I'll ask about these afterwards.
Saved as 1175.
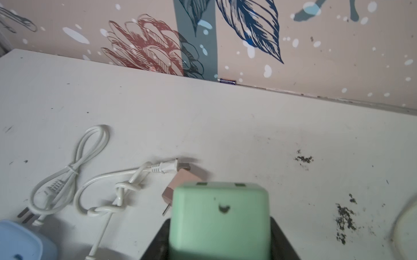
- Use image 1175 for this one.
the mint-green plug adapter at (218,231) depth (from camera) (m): 0.08
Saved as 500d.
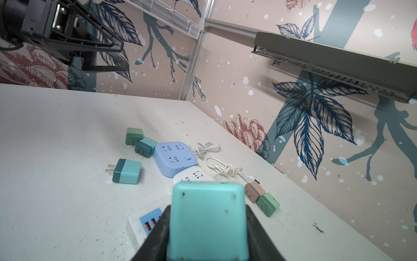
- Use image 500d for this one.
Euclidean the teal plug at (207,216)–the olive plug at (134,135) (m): 0.37
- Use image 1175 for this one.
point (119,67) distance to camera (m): 0.48
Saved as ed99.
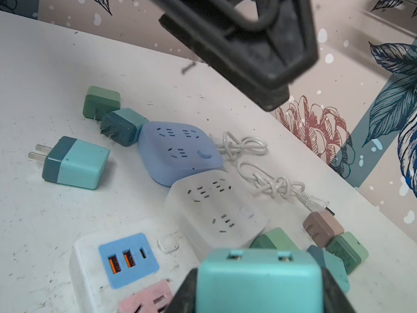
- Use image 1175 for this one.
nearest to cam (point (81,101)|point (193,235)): point (193,235)
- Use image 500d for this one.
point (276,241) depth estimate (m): 0.31
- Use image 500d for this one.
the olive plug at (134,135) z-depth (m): 0.39
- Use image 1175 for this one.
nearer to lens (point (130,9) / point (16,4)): point (130,9)
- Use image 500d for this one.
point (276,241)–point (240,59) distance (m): 0.67
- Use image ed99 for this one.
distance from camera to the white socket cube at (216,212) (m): 0.27
